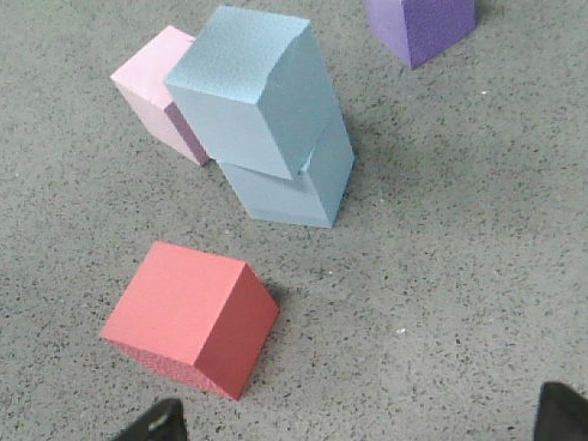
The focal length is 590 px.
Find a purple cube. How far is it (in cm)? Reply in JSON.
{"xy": [416, 29], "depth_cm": 42.1}
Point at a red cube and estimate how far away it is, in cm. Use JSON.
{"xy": [195, 314], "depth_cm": 30.8}
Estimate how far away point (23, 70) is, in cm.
54.4
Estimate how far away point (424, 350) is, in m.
0.34
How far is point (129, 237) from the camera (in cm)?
42.2
